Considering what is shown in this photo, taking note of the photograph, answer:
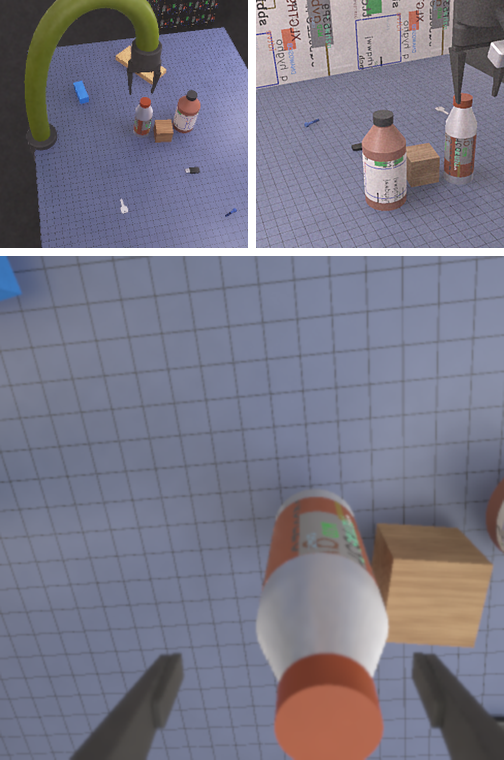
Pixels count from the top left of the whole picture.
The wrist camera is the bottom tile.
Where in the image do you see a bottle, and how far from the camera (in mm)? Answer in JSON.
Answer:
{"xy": [323, 630], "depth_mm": 128}

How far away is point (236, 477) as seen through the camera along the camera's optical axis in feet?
0.810

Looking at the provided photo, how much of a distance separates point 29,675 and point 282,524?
0.233 m

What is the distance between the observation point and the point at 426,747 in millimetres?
297

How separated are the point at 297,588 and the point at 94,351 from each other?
0.177 m

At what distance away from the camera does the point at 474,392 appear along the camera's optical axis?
0.214m

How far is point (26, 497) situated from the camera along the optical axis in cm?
26.8

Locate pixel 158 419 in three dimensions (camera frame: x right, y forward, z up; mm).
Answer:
(-52, 241, 51)

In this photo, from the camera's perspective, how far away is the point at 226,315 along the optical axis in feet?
0.716

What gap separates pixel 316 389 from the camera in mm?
224

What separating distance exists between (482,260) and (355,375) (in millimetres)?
81

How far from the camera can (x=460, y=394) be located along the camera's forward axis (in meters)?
0.215

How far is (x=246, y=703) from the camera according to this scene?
0.990ft

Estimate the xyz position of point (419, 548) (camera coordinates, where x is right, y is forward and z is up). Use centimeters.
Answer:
(9.0, 21.2, -2.1)

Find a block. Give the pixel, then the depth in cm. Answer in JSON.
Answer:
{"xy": [430, 584], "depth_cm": 20.1}
